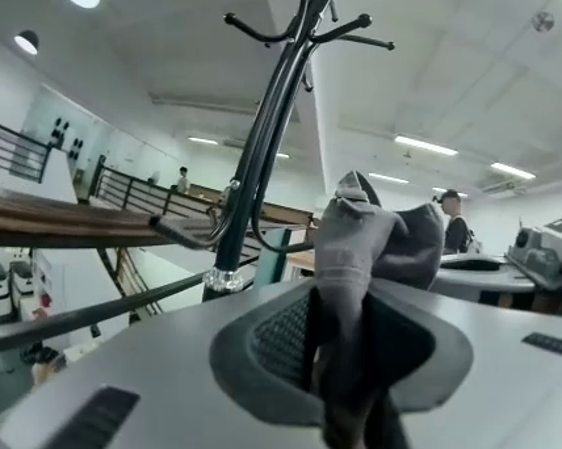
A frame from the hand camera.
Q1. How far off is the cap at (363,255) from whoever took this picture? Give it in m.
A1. 0.10 m.

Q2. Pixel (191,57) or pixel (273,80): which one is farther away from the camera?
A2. Pixel (191,57).

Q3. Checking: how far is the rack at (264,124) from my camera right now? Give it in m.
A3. 0.26 m.

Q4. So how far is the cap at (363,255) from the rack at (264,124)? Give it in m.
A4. 0.24 m.

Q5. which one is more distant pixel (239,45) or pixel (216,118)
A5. Pixel (216,118).

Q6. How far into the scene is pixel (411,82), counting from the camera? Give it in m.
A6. 2.10 m.

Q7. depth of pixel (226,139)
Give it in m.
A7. 5.73 m.

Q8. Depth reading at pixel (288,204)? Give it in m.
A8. 5.59 m.

